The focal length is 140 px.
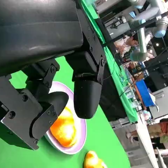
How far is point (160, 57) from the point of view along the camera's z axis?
8.089ft

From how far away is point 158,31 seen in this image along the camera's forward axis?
1.70 metres

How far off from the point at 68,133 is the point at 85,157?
134 millimetres

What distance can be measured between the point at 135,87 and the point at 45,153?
3.451 ft

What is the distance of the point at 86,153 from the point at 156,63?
251.0cm

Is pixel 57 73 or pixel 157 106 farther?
pixel 157 106

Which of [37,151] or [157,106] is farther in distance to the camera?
[157,106]

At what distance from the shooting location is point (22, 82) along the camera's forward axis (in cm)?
30.6

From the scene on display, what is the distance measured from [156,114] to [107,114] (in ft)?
1.81

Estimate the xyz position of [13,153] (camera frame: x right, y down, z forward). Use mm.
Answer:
(-115, 114, 225)

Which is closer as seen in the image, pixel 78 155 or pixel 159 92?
pixel 78 155

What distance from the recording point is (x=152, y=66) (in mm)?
2496

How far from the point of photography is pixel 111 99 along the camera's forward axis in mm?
1134

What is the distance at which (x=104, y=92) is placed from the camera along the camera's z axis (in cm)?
111.1

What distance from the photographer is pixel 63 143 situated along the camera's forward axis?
31.2 cm

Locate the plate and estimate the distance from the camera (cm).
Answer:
(77, 145), 36.4 cm

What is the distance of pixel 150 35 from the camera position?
5.852ft

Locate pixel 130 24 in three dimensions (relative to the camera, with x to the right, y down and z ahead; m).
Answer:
(0.479, -0.624, 1.423)

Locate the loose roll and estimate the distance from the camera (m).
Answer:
(92, 160), 0.384 m
